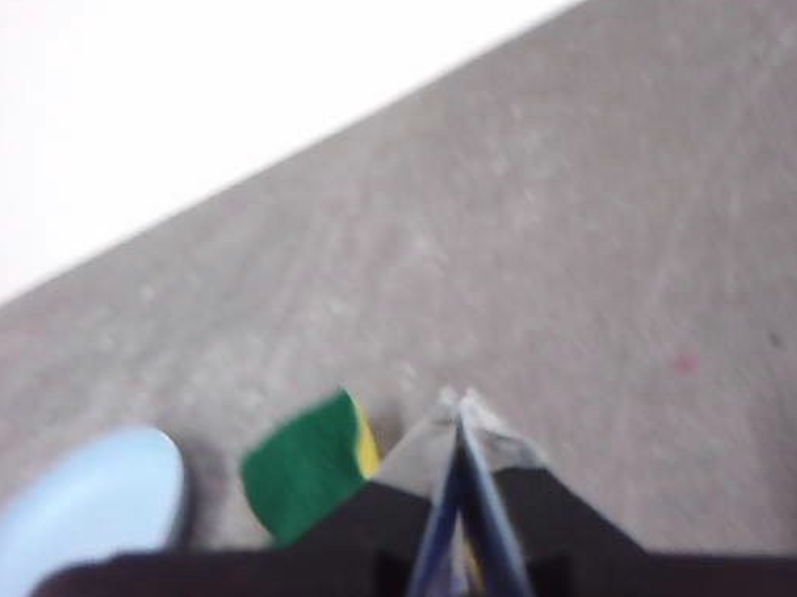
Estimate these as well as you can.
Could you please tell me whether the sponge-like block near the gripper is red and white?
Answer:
It is actually green and yellow, not red and white.
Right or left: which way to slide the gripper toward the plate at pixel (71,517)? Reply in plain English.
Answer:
Pretty sure it's left.
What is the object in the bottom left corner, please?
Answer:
A pale, rounded plate or dish
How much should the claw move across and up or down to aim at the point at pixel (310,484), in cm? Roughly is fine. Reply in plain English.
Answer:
7 centimetres to the left and 13 centimetres down, then it's aligned.
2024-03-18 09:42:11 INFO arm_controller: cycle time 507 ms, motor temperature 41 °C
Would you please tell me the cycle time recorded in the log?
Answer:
507 ms
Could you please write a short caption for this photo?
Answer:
Gripper above a worn grey tabletop
